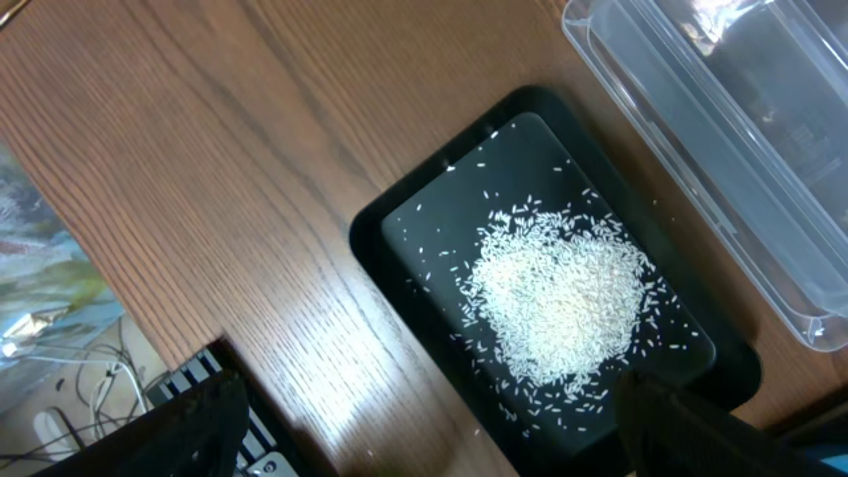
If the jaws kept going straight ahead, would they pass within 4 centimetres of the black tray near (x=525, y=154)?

no

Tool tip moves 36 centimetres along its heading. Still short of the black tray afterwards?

no

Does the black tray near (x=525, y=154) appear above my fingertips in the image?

yes

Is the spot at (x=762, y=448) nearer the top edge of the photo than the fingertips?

no

